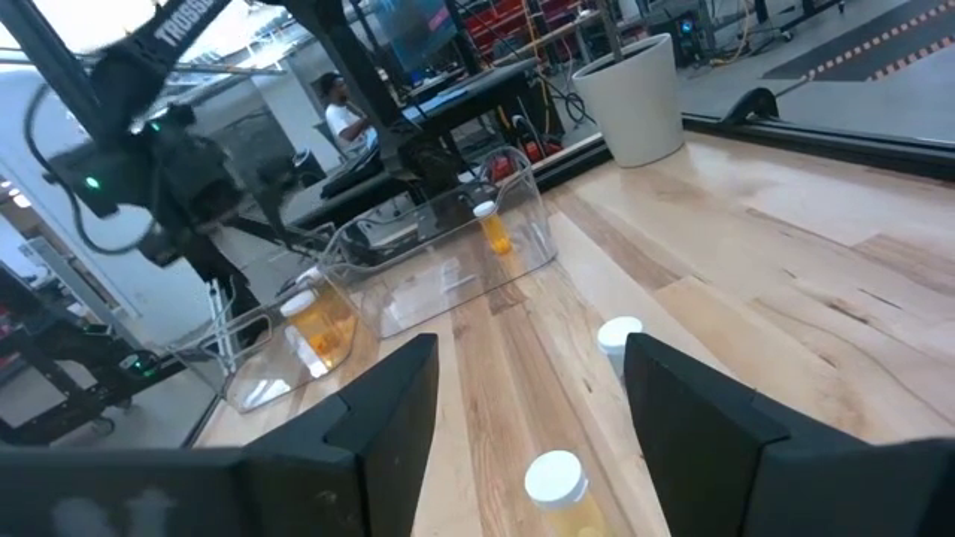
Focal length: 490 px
### fingers -> the bottle at 555,478: lateral, vertical, depth?
right: 2.3 centimetres, then down: 11.0 centimetres, then forward: 7.6 centimetres

### How far are the tips of the gripper jaws from the round white cap at 485,208?
43.2 centimetres

